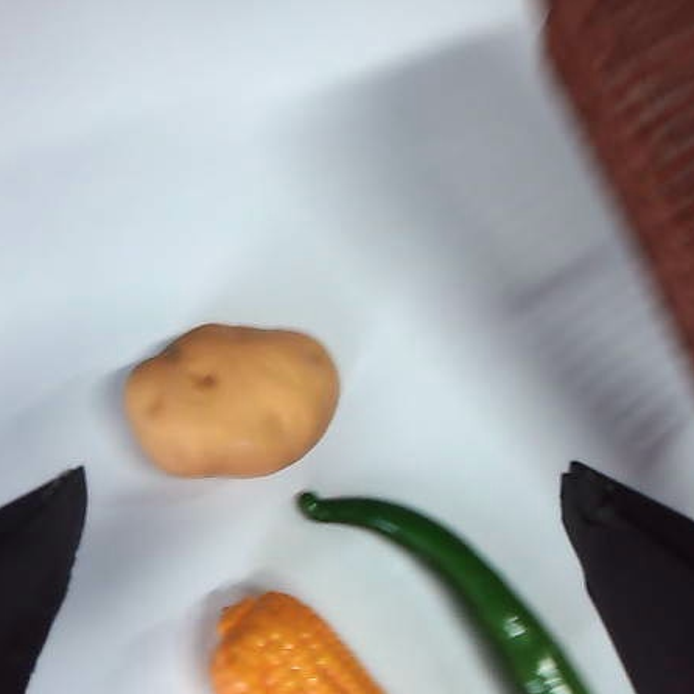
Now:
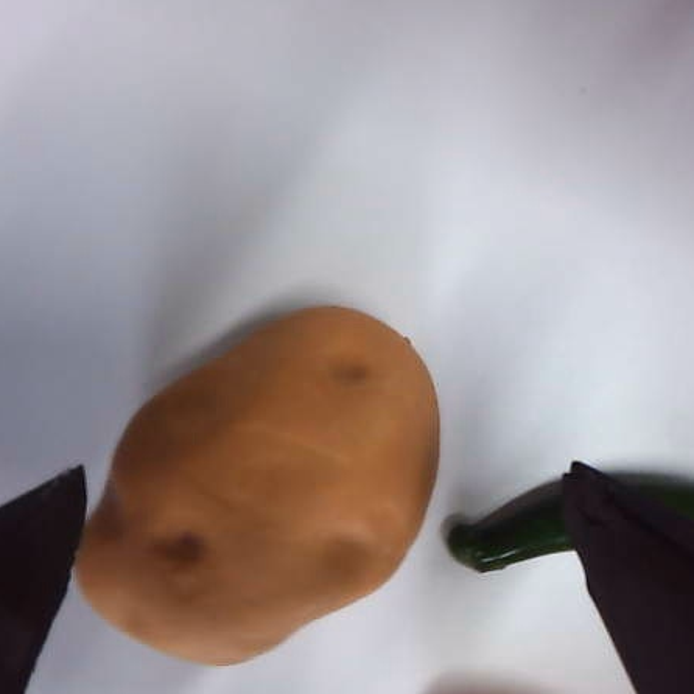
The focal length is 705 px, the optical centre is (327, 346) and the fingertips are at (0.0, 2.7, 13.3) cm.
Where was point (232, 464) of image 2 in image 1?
[247, 355]
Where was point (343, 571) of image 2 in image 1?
[269, 435]
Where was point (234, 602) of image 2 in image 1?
[215, 417]
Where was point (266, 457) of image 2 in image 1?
[264, 360]
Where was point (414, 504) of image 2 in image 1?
[312, 430]
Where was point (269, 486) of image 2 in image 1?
[260, 372]
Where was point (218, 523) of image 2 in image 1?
[227, 377]
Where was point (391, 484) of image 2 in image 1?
[309, 410]
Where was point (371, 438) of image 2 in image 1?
[312, 382]
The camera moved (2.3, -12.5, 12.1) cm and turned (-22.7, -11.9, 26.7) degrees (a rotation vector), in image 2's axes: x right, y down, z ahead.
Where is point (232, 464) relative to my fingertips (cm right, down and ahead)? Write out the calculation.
Match in image 1: (247, 355)
Lens distortion: small
Without the rotation = (247, 355) rotated by (22.7, 11.9, -26.7) degrees = (335, 75)
Disparity in y = 75 - 464 = -389 px
Pixels from centre = 75 - 346 = -271 px
Depth = (focal length * move down - pixels from centre * move ahead) / disparity = (705 * (-12.5) - (-271) * 12.1) / (-389) = (-8812.5 - (-3279.1)) / (-389) = -5533.4 / (-389) = 14.2 cm
Right of the camera = (x - centre x) * depth / focal length = (232 - 327) * 14.2 / 705 = -1.9 cm
Down from the camera = (y - centre y) * depth / focal length = (464 - 346) * 14.2 / 705 = 2.4 cm
From the fingertips = (right, down, depth) - fingertips = (-1.9, 2.4, 14.2) - (0.0, 2.7, 13.3) = (-1.9, -0.3, 0.9) cm
Between the fingers? maybe
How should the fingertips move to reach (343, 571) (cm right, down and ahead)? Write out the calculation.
Match in image 1: (269, 435)
Lens distortion: small
Without the rotation = (269, 435) rotated by (22.7, 11.9, -26.7) degrees = (394, 142)
Disparity in y = 142 - 571 = -429 px
Pixels from centre = 142 - 346 = -204 px
Depth = (focal length * move down - pixels from centre * move ahead) / disparity = (705 * (-12.5) - (-204) * 12.1) / (-429) = (-8812.5 - (-2468.4)) / (-429) = -6344.1 / (-429) = 14.8 cm
Right of the camera = (x - centre x) * depth / focal length = (343 - 327) * 14.8 / 705 = 0.3 cm
Down from the camera = (y - centre y) * depth / focal length = (571 - 346) * 14.8 / 705 = 4.7 cm
From the fingertips = (right, down, depth) - fingertips = (0.3, 4.7, 14.8) - (0.0, 2.7, 13.3) = (0.3, 2.0, 1.5) cm
Between the fingers? no
